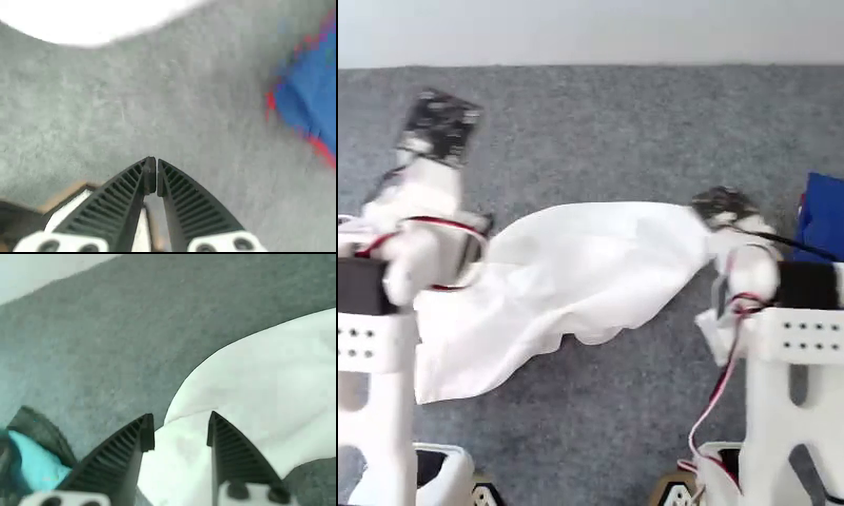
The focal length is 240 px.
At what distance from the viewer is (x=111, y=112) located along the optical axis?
0.710 ft

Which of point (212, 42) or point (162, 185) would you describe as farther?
point (212, 42)

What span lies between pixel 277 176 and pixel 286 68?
0.360ft

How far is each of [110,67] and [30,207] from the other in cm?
17.1

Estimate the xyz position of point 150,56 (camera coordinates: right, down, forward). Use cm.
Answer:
(-1.9, -6.0, 20.1)

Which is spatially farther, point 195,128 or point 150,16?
point 195,128

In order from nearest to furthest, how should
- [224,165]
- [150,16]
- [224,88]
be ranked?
[150,16]
[224,88]
[224,165]

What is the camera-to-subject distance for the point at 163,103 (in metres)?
0.215

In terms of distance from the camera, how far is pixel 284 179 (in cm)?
24.8

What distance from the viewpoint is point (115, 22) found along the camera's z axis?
7.51 inches

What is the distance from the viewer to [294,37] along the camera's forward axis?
0.655 ft

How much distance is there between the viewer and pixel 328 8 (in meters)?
0.192

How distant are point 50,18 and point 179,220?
18.5 cm

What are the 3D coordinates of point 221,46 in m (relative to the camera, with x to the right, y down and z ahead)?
(0.041, -0.067, 0.200)

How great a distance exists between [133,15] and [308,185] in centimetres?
23.9

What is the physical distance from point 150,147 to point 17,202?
0.152 meters

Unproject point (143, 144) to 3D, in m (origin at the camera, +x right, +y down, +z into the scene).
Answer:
(-0.029, 0.017, 0.228)

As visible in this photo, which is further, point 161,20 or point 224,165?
point 224,165

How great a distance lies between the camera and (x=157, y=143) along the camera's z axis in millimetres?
229

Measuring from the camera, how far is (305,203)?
0.260 metres

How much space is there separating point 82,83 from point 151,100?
2.42 inches

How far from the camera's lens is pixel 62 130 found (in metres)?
0.221

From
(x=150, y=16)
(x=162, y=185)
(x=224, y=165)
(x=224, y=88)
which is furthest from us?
(x=224, y=165)
